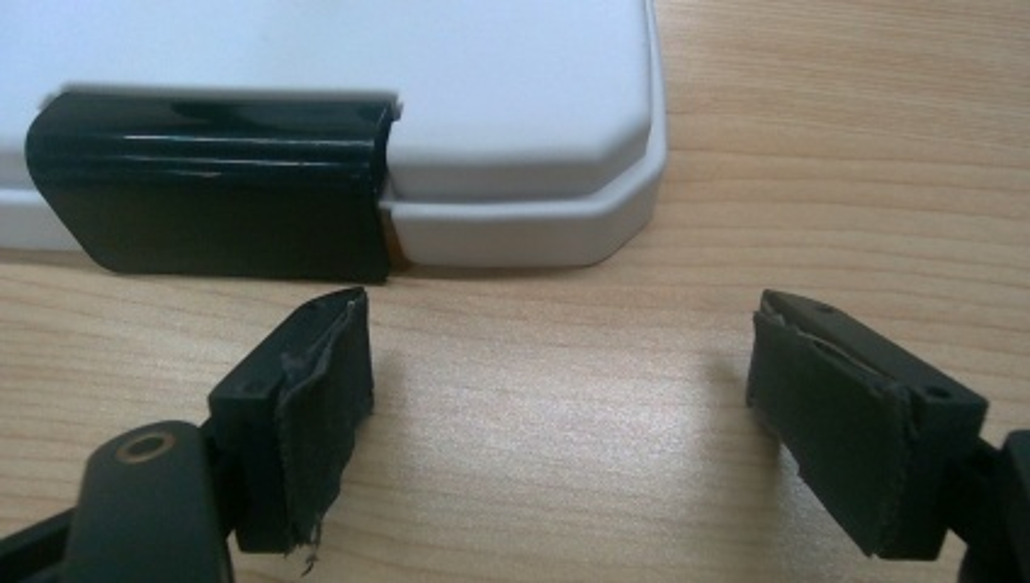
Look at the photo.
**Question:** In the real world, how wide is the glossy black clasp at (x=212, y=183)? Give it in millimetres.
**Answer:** Probably around 40 millimetres.

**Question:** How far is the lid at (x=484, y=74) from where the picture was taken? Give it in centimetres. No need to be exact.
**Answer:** About 11 centimetres from the camera.

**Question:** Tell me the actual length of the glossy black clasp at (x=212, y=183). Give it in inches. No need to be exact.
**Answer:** It's 3 inches long.

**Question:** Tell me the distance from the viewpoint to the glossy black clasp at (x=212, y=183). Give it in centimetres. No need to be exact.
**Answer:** The depth is 10 centimetres.

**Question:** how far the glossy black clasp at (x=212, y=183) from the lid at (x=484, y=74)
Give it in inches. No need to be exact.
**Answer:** Around 2 inches, point to point.

